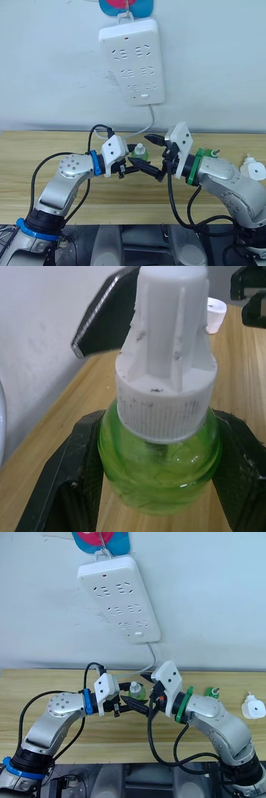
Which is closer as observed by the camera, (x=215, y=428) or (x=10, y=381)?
(x=215, y=428)

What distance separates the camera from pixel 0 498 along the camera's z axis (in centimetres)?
18.5

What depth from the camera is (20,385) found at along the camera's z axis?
270mm

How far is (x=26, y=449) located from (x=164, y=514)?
0.602ft

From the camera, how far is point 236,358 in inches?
13.27

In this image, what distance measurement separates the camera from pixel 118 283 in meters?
0.08

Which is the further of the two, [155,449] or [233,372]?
[233,372]

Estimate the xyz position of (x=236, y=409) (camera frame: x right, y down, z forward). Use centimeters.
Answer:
(12.8, 1.3, 26.7)

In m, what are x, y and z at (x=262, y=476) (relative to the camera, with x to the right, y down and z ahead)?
(0.035, 0.021, 0.058)

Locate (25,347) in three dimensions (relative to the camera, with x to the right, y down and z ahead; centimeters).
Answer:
(-12.7, -6.1, 25.9)

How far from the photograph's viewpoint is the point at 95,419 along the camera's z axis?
0.251 ft

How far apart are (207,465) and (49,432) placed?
19.8 centimetres

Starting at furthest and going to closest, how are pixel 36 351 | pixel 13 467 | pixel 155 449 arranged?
1. pixel 36 351
2. pixel 13 467
3. pixel 155 449

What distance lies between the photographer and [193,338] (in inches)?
2.15

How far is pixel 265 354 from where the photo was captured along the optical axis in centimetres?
34.7

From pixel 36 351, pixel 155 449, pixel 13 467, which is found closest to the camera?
pixel 155 449

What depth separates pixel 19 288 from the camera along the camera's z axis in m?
0.23

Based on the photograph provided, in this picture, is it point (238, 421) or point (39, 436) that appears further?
point (39, 436)

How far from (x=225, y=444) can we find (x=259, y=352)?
344 millimetres

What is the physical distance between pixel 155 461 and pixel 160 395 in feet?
0.07

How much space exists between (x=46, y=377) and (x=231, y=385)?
26.0cm

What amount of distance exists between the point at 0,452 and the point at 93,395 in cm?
11.4

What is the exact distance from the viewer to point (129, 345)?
59mm
